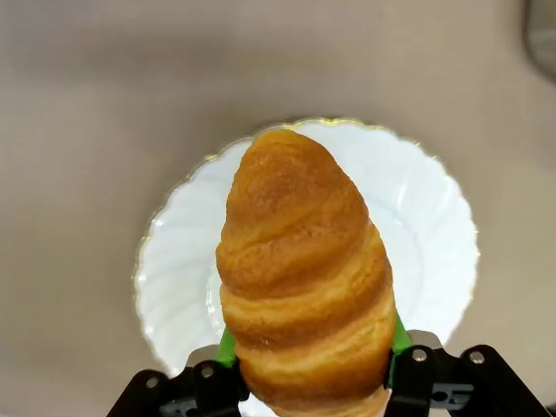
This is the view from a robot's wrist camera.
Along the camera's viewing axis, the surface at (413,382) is 8.4 cm out.
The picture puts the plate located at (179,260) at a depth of 19.7 cm.
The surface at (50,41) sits 15.1 cm from the camera.
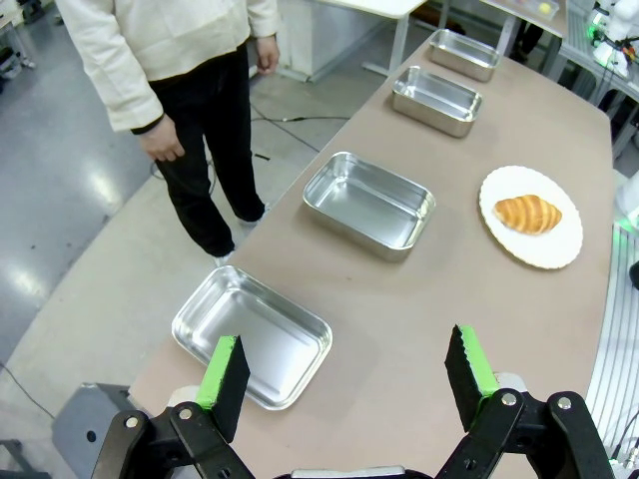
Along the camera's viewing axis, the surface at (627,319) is 62.3 cm out.
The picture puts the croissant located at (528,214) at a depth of 54.5 cm.
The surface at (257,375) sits 45.1 cm from the camera.
